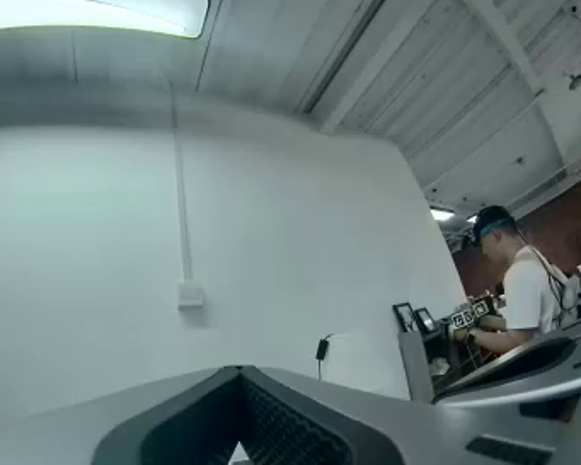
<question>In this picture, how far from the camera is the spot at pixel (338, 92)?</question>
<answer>1.62 metres.</answer>
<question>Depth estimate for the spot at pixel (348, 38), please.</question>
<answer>1.39 metres.</answer>
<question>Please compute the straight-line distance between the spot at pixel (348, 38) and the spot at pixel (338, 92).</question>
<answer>0.35 metres.</answer>
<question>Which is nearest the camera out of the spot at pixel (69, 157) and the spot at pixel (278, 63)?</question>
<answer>The spot at pixel (69, 157).</answer>
